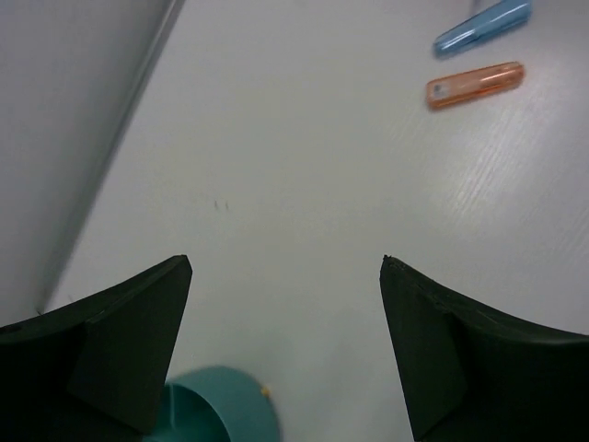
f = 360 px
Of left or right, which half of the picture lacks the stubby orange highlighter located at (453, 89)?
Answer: left
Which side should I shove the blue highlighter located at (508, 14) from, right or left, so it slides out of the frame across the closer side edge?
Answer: left
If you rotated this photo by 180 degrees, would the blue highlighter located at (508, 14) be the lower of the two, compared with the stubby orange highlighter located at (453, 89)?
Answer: yes
